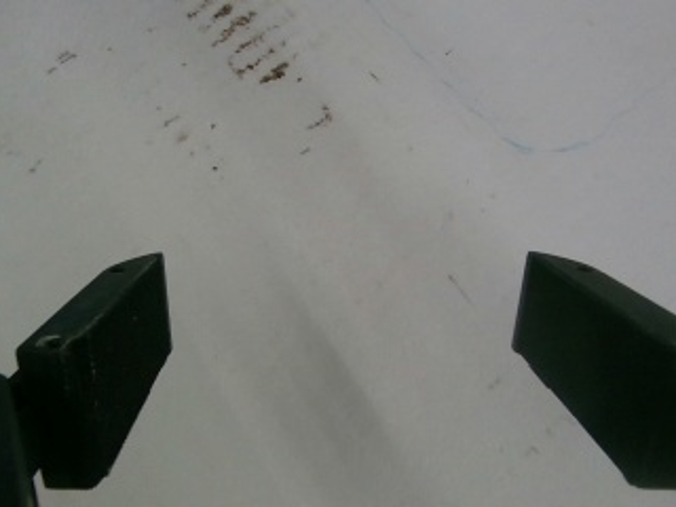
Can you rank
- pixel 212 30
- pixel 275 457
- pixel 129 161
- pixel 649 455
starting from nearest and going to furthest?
1. pixel 649 455
2. pixel 275 457
3. pixel 129 161
4. pixel 212 30

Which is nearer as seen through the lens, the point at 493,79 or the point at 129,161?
the point at 129,161

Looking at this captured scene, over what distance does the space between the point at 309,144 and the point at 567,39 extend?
0.139 m

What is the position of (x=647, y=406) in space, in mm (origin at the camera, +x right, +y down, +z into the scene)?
(47, 23, 74)

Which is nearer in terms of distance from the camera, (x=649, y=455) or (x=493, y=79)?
(x=649, y=455)

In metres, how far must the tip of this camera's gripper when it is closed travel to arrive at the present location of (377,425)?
0.090

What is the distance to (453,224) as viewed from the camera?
203mm

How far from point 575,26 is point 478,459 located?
0.209 meters

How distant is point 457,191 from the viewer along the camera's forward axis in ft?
0.679

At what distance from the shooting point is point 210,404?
0.574ft

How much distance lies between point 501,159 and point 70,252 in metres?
0.193

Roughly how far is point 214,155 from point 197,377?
0.317 ft

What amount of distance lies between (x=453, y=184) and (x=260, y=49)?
0.112 meters

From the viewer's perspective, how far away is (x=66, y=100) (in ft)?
0.674

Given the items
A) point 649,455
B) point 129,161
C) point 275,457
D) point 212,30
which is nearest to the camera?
point 649,455

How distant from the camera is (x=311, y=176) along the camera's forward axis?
0.204m

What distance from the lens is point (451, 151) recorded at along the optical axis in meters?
0.212

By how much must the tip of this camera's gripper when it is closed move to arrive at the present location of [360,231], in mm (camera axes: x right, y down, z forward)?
(10, -16, 86)

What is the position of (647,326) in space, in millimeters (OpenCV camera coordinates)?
(47, 11, 74)

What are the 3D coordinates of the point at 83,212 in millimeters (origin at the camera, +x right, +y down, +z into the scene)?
(-111, -18, 192)

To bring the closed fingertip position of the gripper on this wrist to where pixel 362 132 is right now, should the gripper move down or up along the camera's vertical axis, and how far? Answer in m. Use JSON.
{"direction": "up", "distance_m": 0.062}

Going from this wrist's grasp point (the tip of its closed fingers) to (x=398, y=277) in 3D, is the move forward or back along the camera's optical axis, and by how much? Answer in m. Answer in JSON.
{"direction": "forward", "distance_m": 0.082}

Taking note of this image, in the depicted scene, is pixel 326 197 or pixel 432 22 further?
pixel 432 22

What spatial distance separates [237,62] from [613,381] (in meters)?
0.201

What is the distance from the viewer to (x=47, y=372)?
61 mm

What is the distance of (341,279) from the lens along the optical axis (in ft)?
0.631

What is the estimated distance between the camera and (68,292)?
182mm
